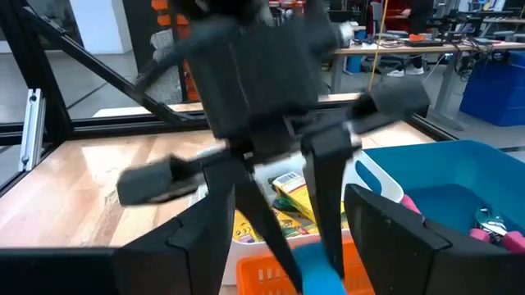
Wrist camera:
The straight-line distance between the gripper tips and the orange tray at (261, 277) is 13.9 cm.
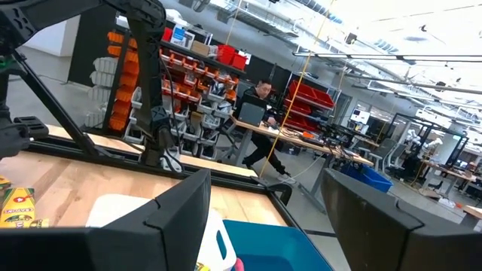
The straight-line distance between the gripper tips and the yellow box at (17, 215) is 42.9 cm.
